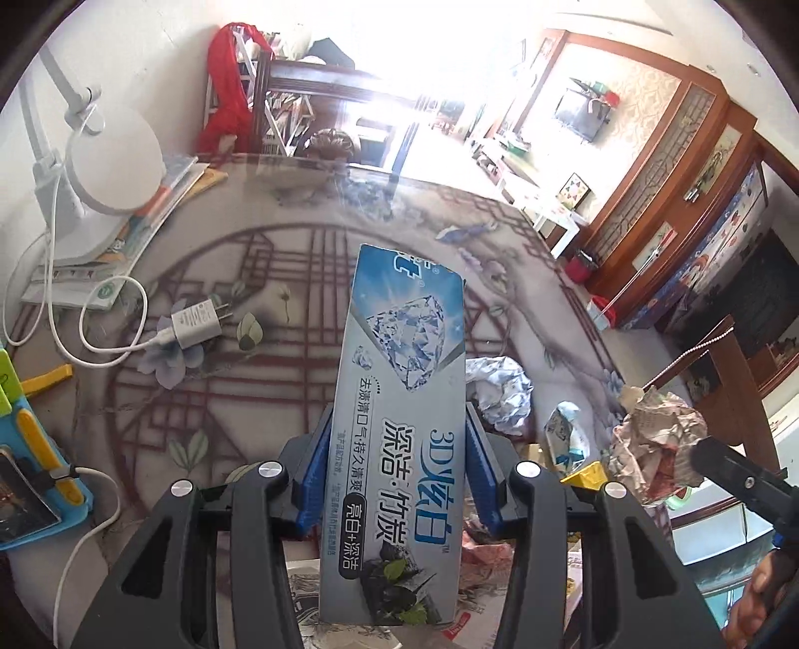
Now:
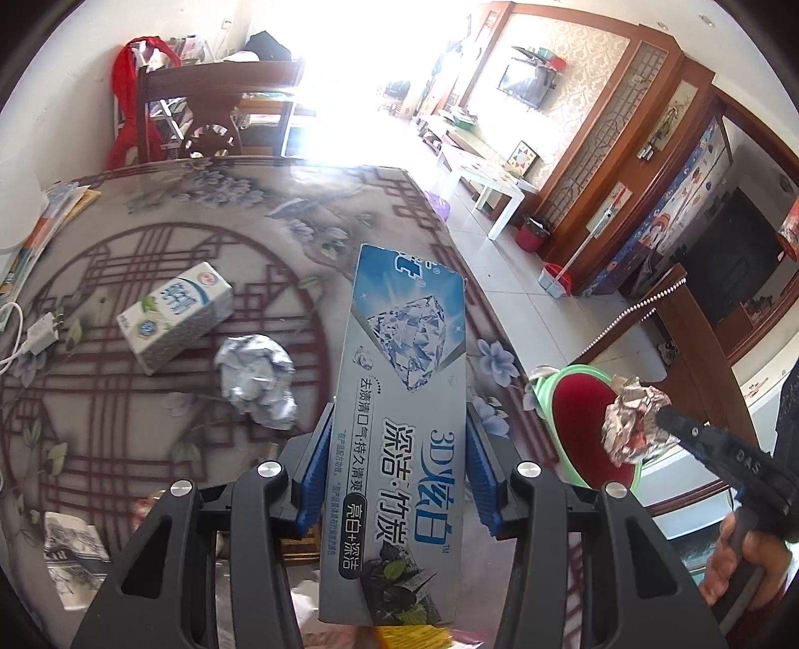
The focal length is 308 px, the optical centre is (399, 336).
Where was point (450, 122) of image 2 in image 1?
[504, 147]
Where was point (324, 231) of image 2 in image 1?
[488, 264]
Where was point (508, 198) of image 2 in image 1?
[563, 230]
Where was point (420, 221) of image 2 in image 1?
[546, 262]
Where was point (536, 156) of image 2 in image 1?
[587, 189]
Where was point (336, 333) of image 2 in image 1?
[526, 358]
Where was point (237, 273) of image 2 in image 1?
hidden
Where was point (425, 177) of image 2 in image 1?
hidden
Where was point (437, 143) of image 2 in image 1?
[492, 167]
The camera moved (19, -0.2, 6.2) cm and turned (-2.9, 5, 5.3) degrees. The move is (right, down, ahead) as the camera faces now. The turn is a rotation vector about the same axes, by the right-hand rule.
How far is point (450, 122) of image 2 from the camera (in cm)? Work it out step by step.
Match in image 1: (504, 147)
Lens distortion: too large to triangulate
Depth by eye ≈ 298.9 cm
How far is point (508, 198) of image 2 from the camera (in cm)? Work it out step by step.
Match in image 1: (563, 230)
Lens distortion: too large to triangulate
Depth by eye ≈ 216.7 cm
